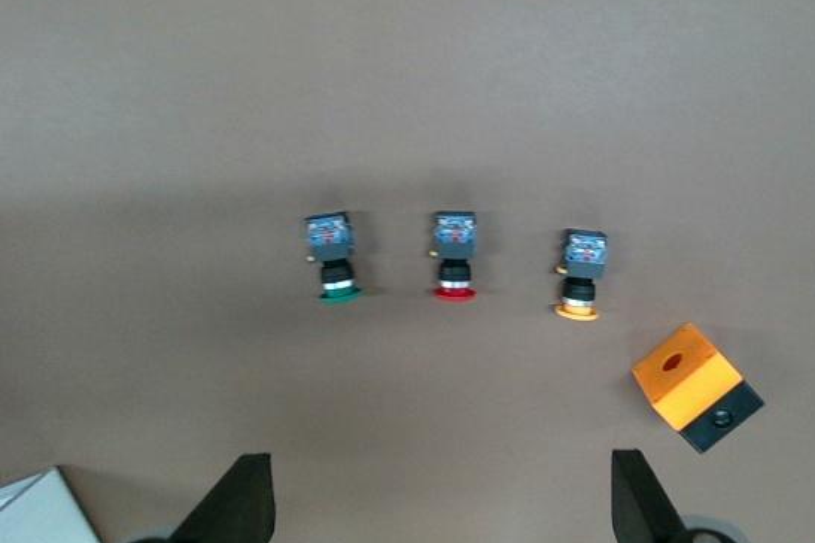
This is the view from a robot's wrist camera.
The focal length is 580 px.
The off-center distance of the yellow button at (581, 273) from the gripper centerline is 4.1 in right.
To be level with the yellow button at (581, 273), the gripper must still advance 13.6 in.
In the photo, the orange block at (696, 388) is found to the right of the gripper.
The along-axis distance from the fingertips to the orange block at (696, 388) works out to 12.0 in.
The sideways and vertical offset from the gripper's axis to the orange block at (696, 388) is 7.6 in right and 3.6 in down.
